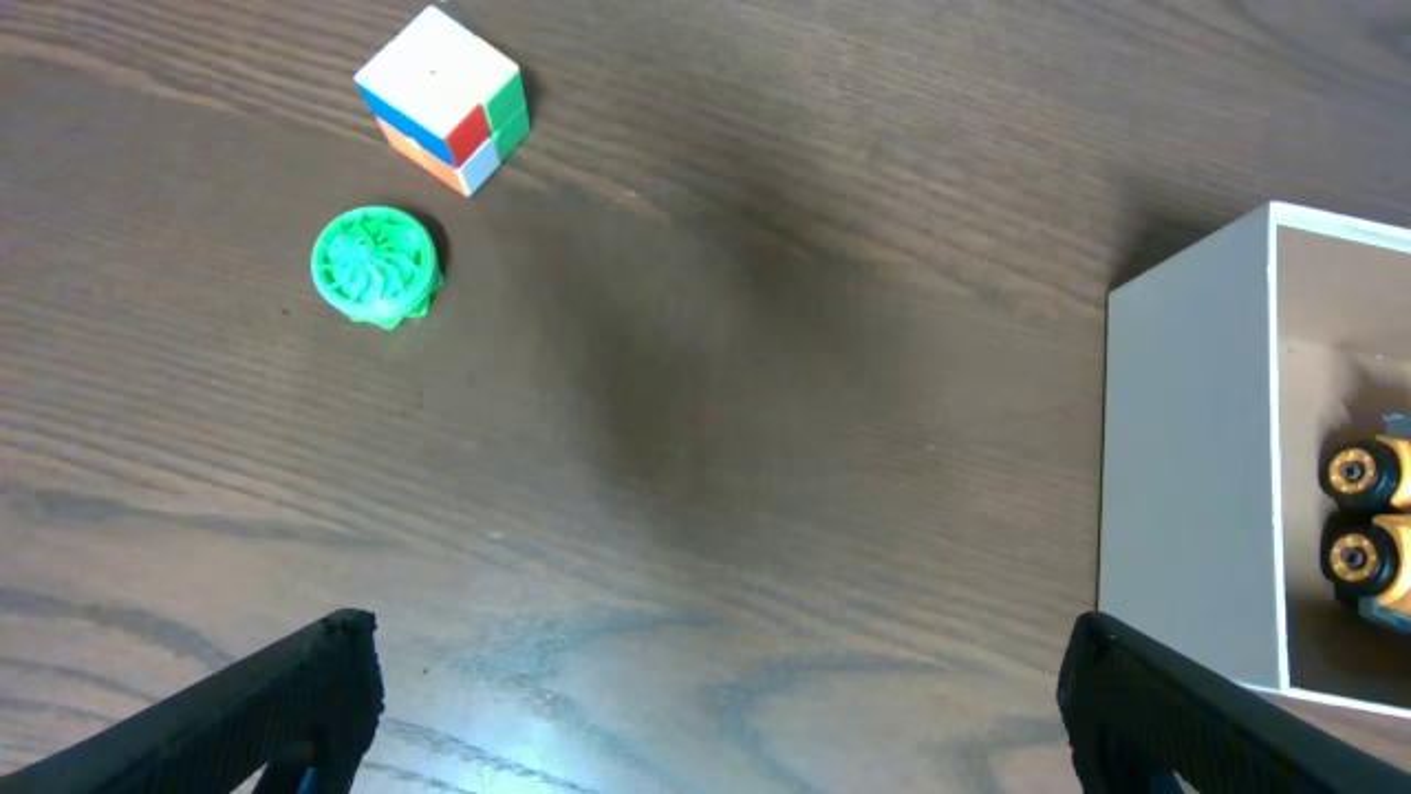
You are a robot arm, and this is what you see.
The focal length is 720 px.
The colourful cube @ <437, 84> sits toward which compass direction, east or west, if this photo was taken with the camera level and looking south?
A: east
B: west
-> A
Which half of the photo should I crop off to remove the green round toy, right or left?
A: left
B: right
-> A
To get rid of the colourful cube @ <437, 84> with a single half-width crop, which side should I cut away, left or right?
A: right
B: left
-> B
